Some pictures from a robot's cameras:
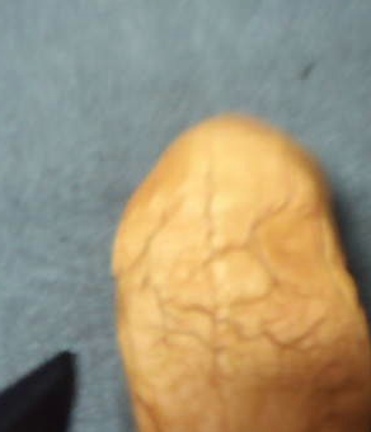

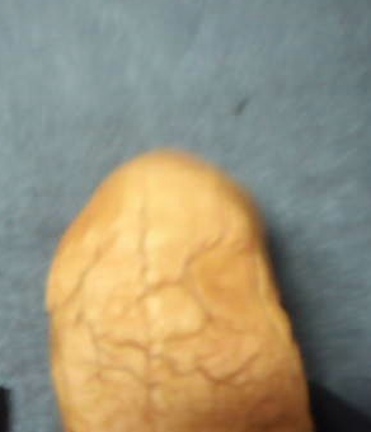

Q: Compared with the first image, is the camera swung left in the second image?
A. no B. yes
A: A
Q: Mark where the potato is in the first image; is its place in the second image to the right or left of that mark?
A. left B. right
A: A
